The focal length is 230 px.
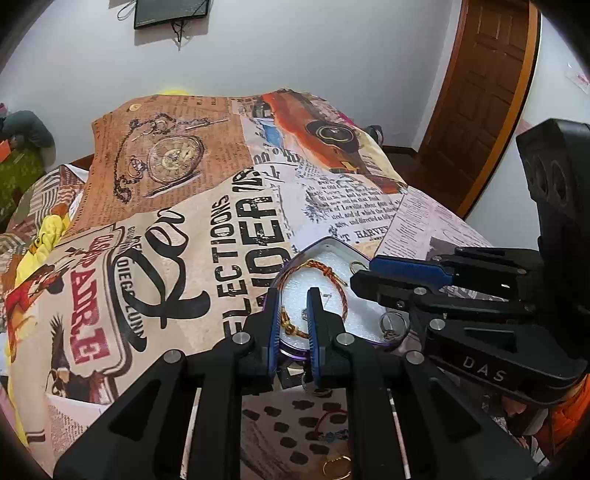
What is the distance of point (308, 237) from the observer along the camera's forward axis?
0.736ft

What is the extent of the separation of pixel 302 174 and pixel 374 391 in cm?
35.9

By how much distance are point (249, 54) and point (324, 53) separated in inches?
18.56

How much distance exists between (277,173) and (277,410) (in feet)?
1.063

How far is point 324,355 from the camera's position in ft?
0.240

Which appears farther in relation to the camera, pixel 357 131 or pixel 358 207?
pixel 357 131

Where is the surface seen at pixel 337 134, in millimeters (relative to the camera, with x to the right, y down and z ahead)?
(120, -294, 589)

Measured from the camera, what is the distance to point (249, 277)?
18.1 centimetres

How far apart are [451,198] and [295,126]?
161.8 cm

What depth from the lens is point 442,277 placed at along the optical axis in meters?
0.116

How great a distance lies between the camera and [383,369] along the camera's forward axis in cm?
6.5

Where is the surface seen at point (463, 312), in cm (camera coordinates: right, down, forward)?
(7.5, 3.3, 7.7)

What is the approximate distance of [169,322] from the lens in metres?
0.144

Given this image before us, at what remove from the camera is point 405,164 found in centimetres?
181.6

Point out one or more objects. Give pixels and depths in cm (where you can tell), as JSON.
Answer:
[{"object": "bed", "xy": [207, 229], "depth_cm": 21.0}, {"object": "braided bracelet", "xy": [334, 275]}, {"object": "heart-shaped tin", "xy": [363, 259], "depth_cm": 17.2}]

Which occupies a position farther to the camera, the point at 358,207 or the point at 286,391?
the point at 358,207

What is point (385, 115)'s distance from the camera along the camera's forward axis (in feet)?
5.164

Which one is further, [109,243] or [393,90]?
[393,90]
